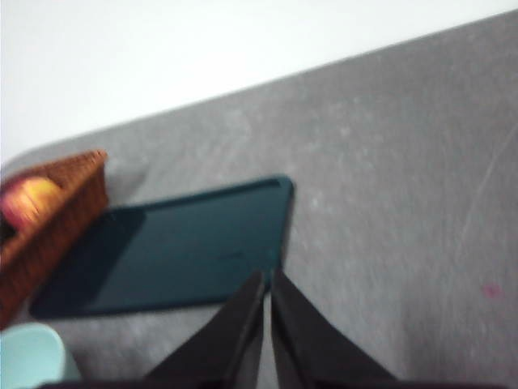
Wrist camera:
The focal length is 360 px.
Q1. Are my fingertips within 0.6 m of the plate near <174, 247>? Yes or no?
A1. yes

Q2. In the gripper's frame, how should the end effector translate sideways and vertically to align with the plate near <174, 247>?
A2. left by 0.093 m, down by 0.113 m

